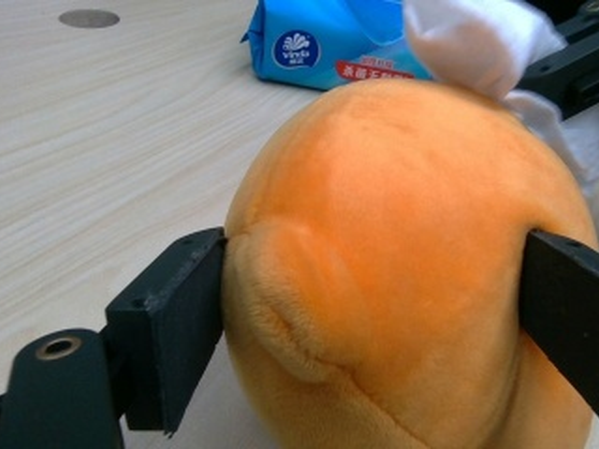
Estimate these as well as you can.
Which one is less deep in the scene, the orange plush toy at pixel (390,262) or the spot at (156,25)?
The orange plush toy at pixel (390,262).

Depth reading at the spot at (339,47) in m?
It's roughly 0.302 meters from the lens.

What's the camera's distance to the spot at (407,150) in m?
The depth is 0.085 meters.

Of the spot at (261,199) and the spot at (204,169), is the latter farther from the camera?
yes

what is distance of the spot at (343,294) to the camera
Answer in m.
Close to 0.077 meters.

